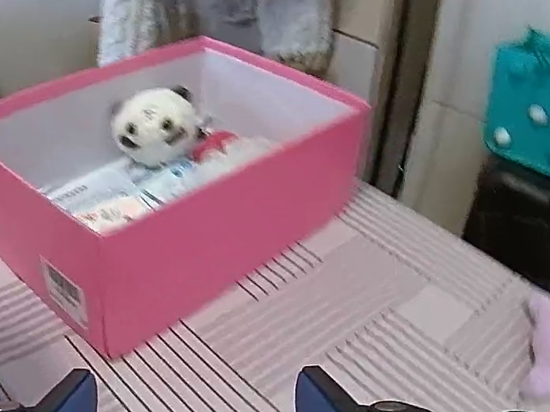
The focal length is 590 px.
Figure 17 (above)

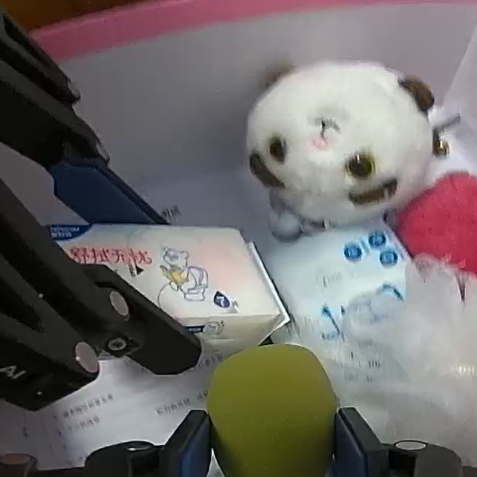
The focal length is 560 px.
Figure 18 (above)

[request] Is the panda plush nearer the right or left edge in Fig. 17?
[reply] left
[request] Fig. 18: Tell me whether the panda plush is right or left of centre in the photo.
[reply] right
